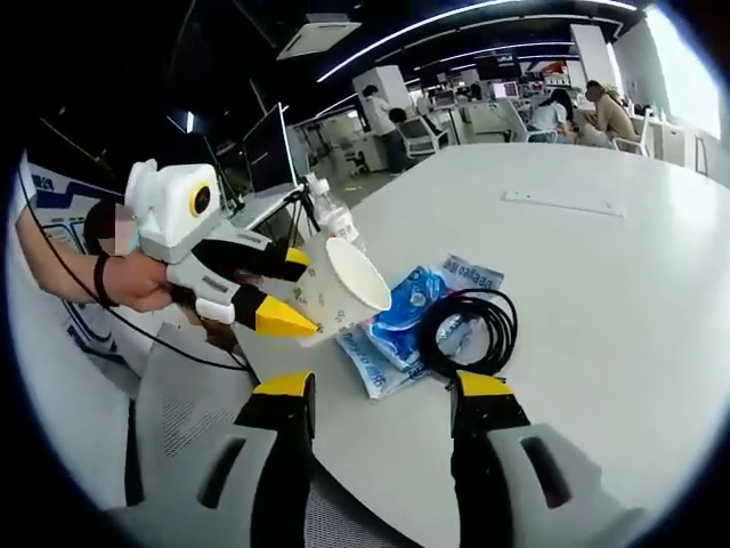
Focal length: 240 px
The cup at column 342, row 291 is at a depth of 16 cm.
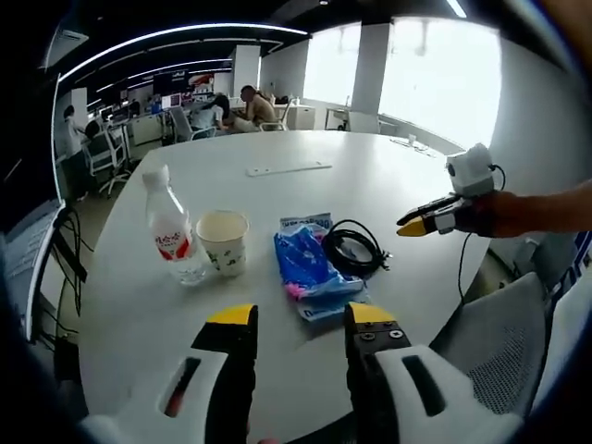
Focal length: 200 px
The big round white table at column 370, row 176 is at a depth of 64 cm.
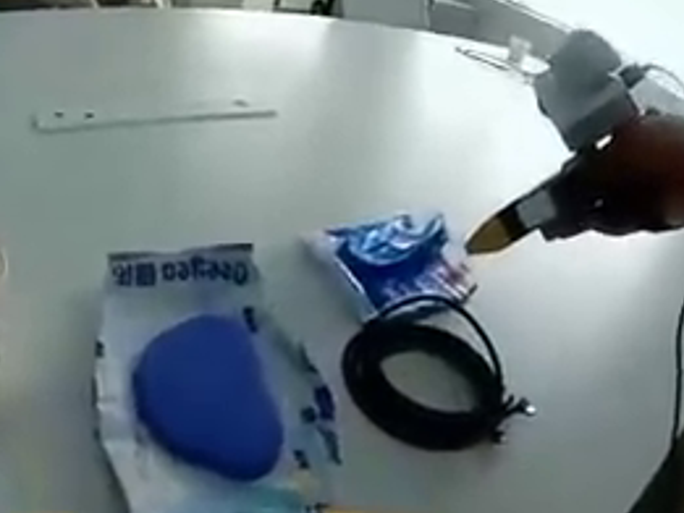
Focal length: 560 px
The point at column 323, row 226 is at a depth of 48 cm.
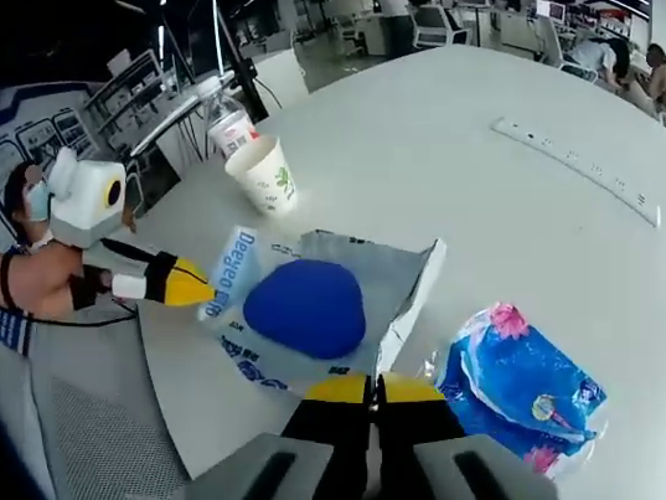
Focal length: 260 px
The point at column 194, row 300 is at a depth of 20 cm.
